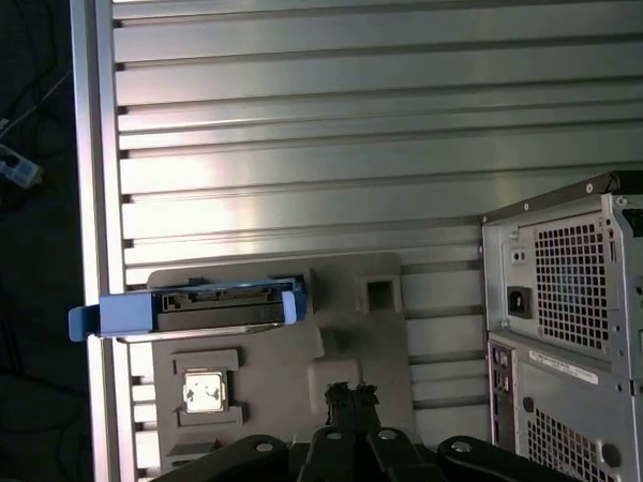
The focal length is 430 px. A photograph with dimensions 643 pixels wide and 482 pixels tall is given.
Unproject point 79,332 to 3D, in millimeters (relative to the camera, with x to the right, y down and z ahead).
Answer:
(-117, 44, 203)

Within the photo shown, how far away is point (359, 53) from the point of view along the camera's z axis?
1.258 feet

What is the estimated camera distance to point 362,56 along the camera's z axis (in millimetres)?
383

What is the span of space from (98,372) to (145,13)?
1.046 feet

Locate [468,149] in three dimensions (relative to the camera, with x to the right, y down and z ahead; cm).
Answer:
(13.2, -8.2, 38.0)

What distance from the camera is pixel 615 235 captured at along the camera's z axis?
20.7 cm

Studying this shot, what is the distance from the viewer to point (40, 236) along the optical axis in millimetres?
1150

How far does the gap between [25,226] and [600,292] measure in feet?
4.37

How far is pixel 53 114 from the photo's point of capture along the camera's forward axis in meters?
1.18

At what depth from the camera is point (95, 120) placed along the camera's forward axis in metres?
0.38

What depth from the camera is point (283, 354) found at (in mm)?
358

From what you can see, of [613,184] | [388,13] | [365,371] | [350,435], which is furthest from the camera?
[388,13]

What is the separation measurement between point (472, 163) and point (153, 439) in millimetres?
368

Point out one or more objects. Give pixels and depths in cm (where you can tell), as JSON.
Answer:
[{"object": "grey fixture tray", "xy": [302, 359]}, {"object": "disk", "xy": [199, 312], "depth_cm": 21.4}, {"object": "blue rails", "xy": [120, 314], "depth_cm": 20.9}]

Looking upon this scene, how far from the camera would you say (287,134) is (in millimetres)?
377

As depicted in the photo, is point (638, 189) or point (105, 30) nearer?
point (638, 189)

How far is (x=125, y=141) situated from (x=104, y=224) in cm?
7.5

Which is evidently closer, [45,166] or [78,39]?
[78,39]
